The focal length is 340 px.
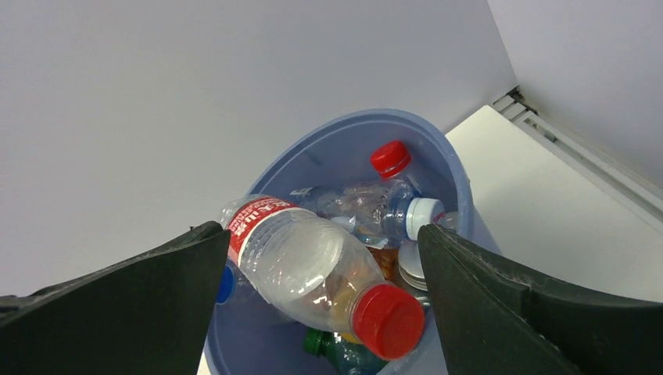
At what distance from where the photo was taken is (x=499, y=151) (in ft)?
1.691

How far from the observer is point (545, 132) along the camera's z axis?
50.2 centimetres

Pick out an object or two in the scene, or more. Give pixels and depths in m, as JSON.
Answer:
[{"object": "bin", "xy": [331, 151], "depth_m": 0.340}]

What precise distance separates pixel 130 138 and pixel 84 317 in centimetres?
49.6

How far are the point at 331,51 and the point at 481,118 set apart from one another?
283 millimetres

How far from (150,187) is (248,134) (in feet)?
0.599

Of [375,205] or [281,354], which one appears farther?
[281,354]

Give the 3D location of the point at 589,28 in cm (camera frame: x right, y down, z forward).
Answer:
(25.1, -15.3, 32.4)

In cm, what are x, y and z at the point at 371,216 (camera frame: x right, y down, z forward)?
(3.3, 2.3, 26.4)

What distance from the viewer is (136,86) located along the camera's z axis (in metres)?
0.443

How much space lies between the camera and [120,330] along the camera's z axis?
7.3 centimetres

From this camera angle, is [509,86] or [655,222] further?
[509,86]

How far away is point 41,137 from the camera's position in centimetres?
45.6

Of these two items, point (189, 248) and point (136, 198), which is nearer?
point (189, 248)

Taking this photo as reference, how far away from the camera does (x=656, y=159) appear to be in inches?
14.23

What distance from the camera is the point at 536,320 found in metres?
0.066

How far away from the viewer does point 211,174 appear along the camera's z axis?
21.76 inches

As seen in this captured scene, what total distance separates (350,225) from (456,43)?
0.377 meters
